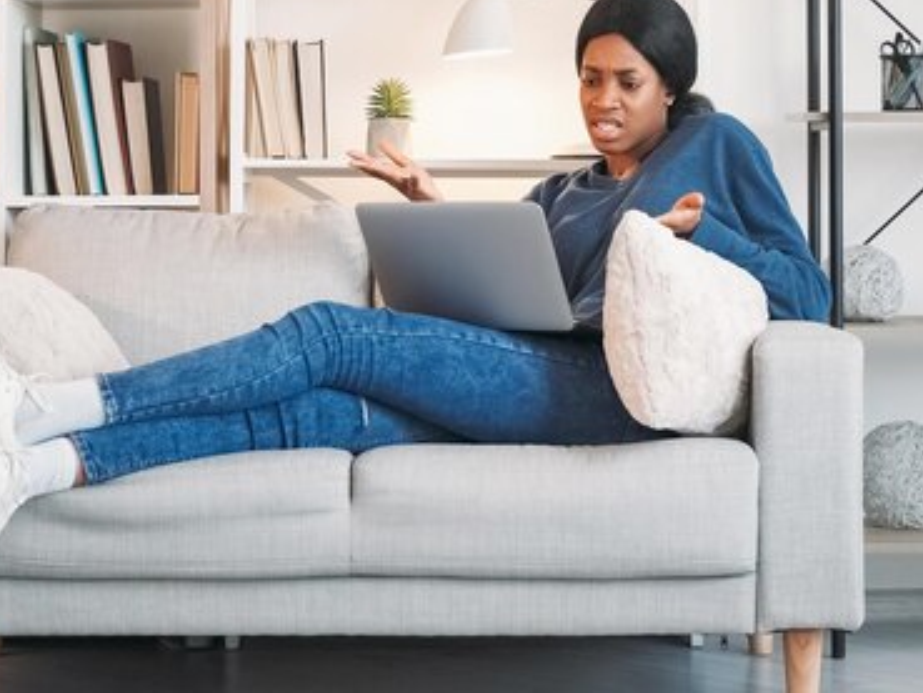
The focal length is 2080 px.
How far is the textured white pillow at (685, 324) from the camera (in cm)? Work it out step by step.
Opposite edges: (658, 219), (658, 431)
True size ≈ 30.9 cm
Apparent size = 431 - 219 = 212 px
Depth = focal length · true size / apparent size = 2080 · 30.9 / 212 = 303.2 cm
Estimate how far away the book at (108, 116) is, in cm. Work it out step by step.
Opposite edges: (108, 40), (119, 195)
True size ≈ 29.8 cm
Apparent size = √((119 - 108)² + (195 - 40)²) = 155 px
Depth = focal length · true size / apparent size = 2080 · 29.8 / 155 = 399.9 cm
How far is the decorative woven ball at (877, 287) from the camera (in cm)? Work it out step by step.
Opposite edges: (873, 245), (873, 321)
True size ≈ 14.3 cm
Apparent size = 321 - 245 = 76 px
Depth = focal length · true size / apparent size = 2080 · 14.3 / 76 = 391.4 cm
